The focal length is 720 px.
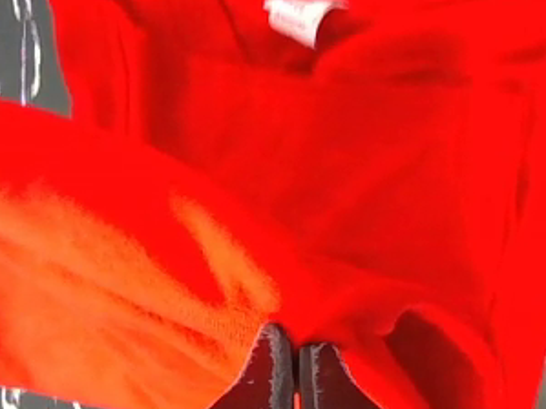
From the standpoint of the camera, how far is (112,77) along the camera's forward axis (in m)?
0.334

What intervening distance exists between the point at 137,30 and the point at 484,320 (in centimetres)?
19.3

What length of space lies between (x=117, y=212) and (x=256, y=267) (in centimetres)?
4.3

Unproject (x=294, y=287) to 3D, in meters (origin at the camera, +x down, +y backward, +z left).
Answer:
(0.018, -0.154, -0.005)

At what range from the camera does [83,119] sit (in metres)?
0.351

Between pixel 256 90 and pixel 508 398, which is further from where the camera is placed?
pixel 256 90

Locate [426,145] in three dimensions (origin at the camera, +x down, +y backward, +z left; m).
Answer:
(-0.022, -0.266, -0.057)

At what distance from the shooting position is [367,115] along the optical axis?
27.6 centimetres

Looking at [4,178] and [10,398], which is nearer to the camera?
[4,178]

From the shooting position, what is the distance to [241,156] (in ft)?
0.992

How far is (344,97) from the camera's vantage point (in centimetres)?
28.0

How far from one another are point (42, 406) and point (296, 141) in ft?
0.879

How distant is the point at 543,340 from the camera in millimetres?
257

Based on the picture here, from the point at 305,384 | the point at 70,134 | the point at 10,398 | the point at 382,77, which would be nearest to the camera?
the point at 305,384

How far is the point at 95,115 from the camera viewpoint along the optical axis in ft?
1.132

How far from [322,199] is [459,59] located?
0.241 ft

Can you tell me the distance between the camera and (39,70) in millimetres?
393

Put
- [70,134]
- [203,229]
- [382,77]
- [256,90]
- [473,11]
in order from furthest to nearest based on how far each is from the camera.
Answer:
1. [256,90]
2. [382,77]
3. [473,11]
4. [70,134]
5. [203,229]

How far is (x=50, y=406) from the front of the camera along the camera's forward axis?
44.3cm

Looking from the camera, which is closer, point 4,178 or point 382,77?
point 4,178

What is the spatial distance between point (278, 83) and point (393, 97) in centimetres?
5.0

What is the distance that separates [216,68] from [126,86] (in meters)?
0.045

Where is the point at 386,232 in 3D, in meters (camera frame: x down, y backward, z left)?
(0.011, -0.272, -0.043)
